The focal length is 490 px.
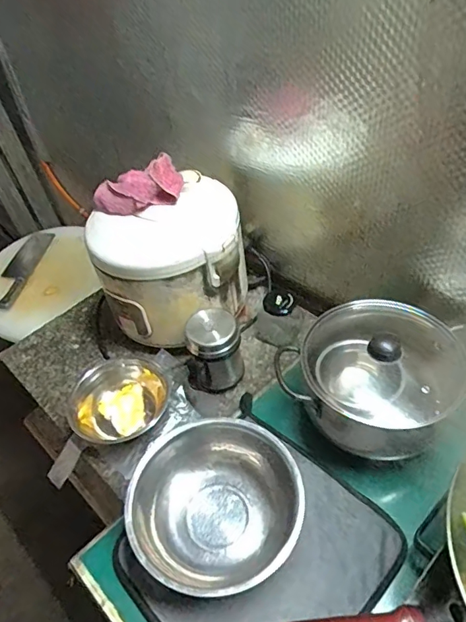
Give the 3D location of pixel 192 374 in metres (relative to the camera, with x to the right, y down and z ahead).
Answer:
(-0.069, 0.108, 0.822)

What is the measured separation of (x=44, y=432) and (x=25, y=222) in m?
1.198

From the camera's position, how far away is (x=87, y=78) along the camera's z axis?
1.156 metres

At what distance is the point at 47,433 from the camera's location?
107.4 cm

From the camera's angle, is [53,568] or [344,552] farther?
[53,568]

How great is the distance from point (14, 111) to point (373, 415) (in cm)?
162.7

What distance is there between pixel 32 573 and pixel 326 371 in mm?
1201

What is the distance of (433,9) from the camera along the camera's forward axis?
51.7 centimetres

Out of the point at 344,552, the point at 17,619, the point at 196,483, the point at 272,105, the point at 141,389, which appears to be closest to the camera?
the point at 344,552

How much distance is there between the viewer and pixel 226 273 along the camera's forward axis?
0.803 metres

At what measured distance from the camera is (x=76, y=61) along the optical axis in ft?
3.547

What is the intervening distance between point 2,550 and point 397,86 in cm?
163.8

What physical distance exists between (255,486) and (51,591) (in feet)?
3.489

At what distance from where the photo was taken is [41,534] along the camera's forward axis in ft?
4.889

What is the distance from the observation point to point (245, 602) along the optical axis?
0.577m

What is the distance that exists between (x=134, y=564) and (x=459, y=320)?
56.1 cm

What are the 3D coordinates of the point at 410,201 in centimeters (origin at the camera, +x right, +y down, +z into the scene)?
(24.6, -15.2, 67.4)

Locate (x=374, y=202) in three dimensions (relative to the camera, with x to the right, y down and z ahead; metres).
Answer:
(0.211, -0.162, 0.724)

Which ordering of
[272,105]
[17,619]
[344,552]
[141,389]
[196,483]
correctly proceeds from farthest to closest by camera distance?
[17,619]
[141,389]
[272,105]
[196,483]
[344,552]

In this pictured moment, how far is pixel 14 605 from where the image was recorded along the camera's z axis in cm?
138.3

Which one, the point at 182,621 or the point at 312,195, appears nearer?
the point at 182,621

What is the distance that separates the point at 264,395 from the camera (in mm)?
800

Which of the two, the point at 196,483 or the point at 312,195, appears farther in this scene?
the point at 312,195
